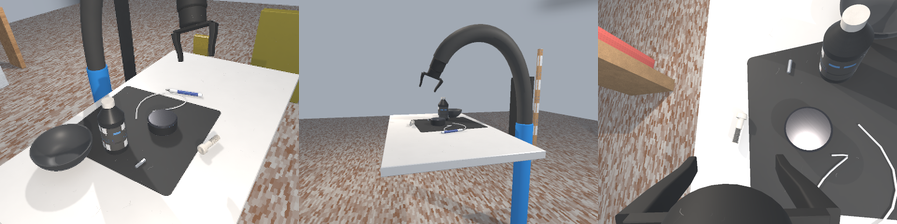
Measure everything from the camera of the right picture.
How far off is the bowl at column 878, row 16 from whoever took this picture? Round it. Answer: 33 cm
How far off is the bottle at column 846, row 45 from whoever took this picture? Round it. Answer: 23 cm
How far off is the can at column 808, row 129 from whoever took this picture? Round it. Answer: 29 cm
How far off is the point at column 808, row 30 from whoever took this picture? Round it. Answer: 38 cm
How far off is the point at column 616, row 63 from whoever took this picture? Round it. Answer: 94 cm
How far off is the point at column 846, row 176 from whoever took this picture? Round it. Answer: 29 cm
